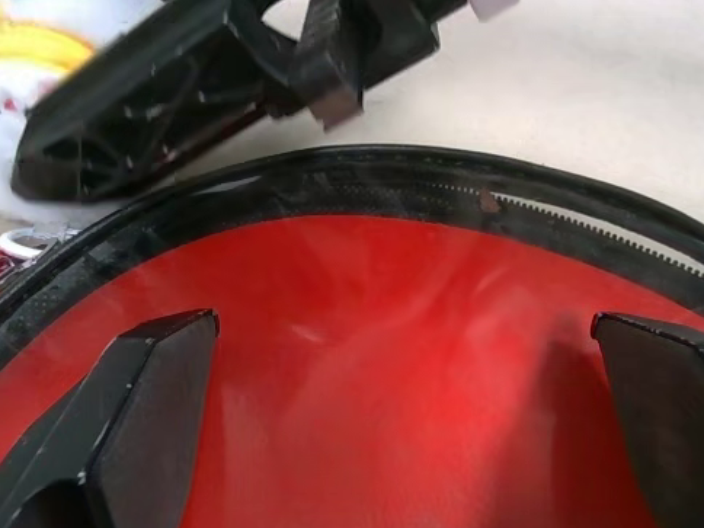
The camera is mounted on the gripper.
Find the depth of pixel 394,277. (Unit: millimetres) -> 116
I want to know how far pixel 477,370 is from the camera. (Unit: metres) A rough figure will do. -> 0.10
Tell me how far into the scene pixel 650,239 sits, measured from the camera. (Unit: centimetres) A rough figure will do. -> 12
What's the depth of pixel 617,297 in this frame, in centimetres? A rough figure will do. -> 11
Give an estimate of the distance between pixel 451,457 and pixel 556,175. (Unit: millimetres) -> 69
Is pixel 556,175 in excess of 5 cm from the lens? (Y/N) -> Y.
